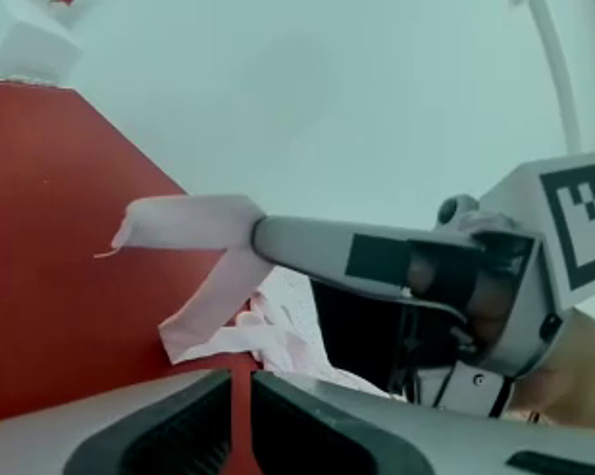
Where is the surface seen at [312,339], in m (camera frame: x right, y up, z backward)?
(0.032, -0.188, -0.528)

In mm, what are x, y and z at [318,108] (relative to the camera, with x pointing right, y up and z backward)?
(59, 317, -688)

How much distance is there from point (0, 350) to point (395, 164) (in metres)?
0.89

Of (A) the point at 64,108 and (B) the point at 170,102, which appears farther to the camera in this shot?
(B) the point at 170,102

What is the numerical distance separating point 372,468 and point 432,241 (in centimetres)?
9.3

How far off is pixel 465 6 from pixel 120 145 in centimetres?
104.3

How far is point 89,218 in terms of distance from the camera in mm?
230

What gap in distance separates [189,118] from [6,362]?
1.998 ft

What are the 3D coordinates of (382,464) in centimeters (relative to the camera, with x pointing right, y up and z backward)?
(2.0, -4.9, -5.5)

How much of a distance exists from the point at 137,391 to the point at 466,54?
3.607 ft

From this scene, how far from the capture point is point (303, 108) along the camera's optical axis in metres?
0.67

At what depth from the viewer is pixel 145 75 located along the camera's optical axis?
20.47 inches

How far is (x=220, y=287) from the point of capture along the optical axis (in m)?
0.17

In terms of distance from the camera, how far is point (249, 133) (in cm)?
65.2

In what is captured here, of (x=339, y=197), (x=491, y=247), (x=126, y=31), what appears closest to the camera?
(x=491, y=247)

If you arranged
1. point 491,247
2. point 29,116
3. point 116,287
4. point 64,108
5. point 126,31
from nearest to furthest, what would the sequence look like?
point 491,247 < point 116,287 < point 29,116 < point 64,108 < point 126,31

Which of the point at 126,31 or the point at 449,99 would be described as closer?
the point at 126,31

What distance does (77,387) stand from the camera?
0.12m

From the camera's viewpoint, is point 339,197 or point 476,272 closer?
point 476,272

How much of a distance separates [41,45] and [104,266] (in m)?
0.41

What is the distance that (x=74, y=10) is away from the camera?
347 millimetres

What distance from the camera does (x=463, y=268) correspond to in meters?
0.12

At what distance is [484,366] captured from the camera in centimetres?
11.8
